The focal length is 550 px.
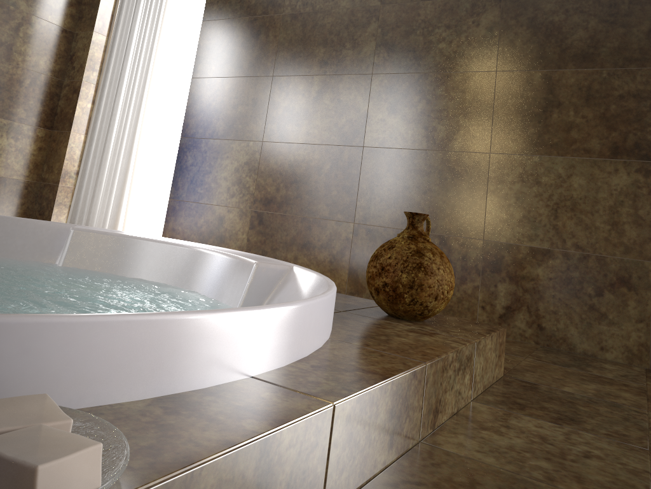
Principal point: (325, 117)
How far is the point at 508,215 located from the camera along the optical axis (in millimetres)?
2203

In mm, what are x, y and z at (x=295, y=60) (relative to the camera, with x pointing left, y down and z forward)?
(160, -301, 2904)

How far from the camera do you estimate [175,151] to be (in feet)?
13.3

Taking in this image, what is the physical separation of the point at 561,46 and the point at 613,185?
0.59 metres

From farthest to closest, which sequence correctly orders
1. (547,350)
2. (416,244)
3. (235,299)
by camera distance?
1. (547,350)
2. (235,299)
3. (416,244)

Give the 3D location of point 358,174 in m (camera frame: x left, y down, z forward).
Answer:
(-0.15, 0.27, 2.57)

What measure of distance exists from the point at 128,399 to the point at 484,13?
2.22 m

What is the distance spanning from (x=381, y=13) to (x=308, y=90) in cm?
54

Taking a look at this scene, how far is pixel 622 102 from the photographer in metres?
2.10

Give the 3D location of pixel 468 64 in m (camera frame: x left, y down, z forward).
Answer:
(-0.63, -0.24, 2.43)

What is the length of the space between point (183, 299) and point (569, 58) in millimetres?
1723

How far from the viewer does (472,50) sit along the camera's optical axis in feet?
8.00

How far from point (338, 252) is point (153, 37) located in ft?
5.99

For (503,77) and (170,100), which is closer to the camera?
(503,77)

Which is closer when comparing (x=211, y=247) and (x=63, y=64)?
(x=211, y=247)

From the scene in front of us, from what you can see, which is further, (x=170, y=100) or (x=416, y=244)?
(x=170, y=100)

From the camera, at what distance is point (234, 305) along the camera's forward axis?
1497 millimetres

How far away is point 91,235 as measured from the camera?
1.90 meters

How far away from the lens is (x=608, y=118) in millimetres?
2107

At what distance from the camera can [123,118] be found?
3.39 metres

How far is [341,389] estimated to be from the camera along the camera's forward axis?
28.0 inches

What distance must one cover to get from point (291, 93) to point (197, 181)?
735mm

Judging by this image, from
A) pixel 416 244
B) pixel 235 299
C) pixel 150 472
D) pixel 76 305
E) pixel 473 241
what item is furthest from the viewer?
pixel 473 241
